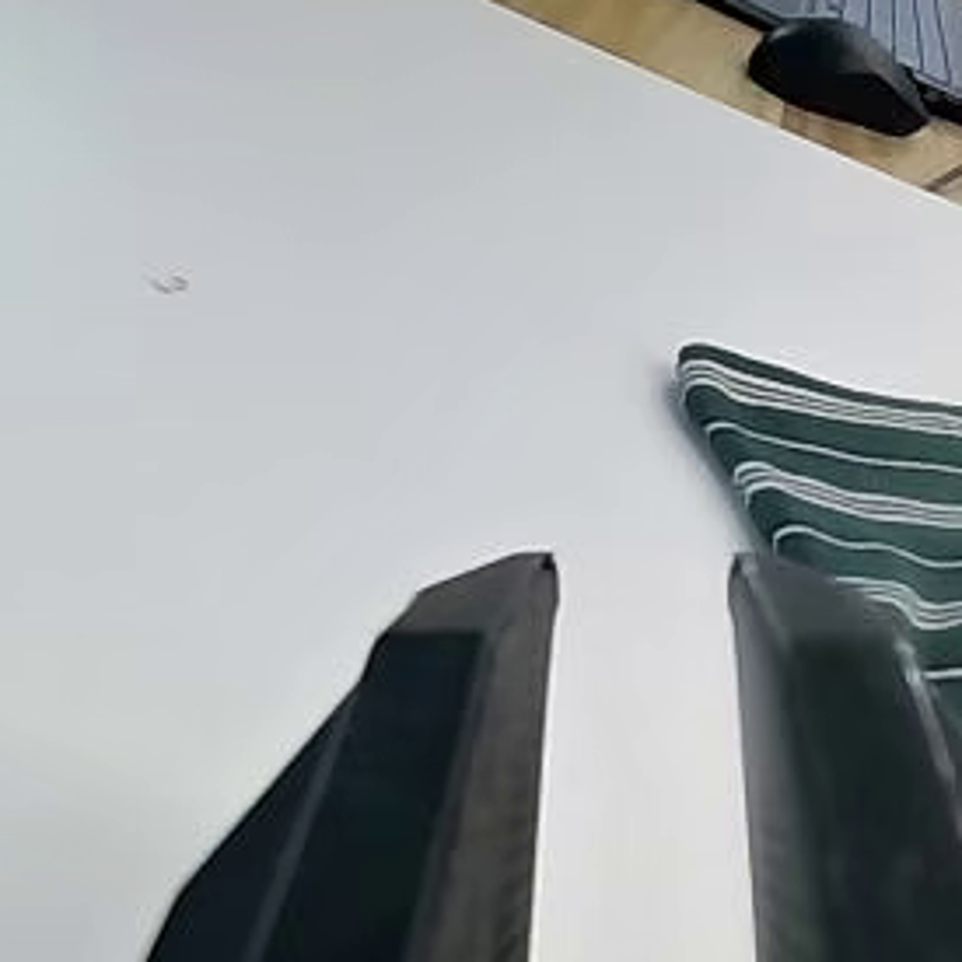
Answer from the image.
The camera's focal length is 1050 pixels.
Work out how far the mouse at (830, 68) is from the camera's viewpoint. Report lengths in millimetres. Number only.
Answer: 505
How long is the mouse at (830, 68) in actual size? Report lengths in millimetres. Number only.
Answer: 82
